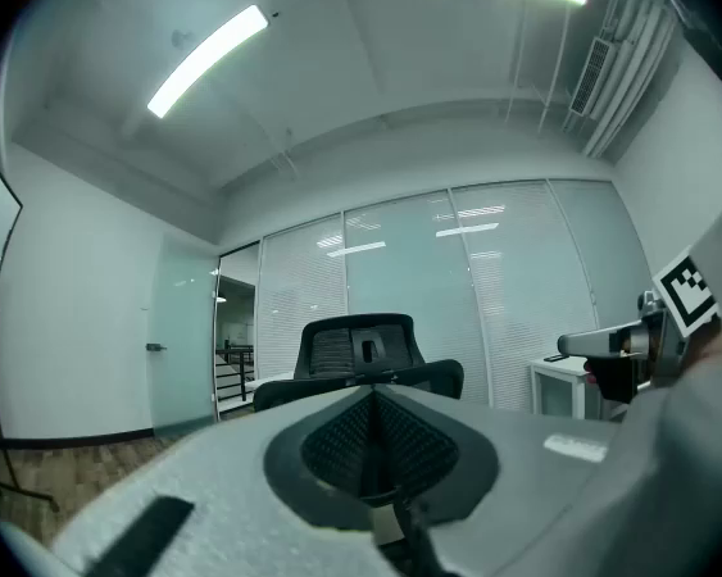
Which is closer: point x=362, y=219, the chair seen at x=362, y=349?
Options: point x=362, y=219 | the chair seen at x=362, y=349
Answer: the chair seen at x=362, y=349
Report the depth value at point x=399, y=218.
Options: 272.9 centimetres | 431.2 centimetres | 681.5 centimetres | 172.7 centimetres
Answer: 172.7 centimetres
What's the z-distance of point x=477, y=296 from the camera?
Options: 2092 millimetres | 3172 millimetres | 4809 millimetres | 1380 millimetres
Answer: 1380 millimetres
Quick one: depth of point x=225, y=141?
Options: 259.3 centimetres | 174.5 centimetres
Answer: 174.5 centimetres
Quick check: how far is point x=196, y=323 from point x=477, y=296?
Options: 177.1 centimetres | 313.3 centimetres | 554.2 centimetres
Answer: 313.3 centimetres
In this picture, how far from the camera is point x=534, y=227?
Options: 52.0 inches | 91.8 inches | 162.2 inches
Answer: 52.0 inches
